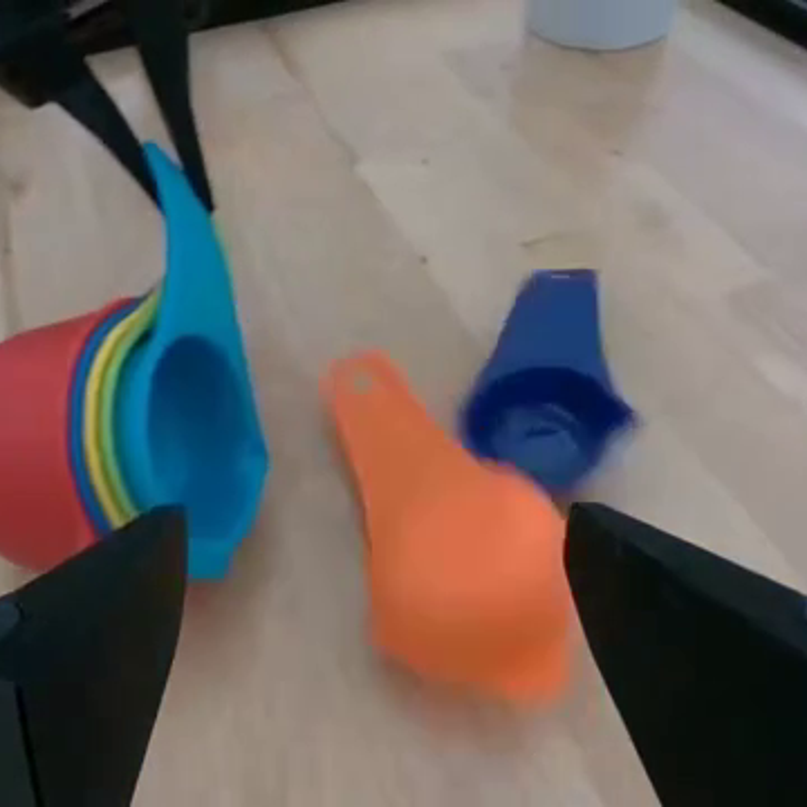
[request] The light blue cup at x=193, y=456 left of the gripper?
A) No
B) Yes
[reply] B
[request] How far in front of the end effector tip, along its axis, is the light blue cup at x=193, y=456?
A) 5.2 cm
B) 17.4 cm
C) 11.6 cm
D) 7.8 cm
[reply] C
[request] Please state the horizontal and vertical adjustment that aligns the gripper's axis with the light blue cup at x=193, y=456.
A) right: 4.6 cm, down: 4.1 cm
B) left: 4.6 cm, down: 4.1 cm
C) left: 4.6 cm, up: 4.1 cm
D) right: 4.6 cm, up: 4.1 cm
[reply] B
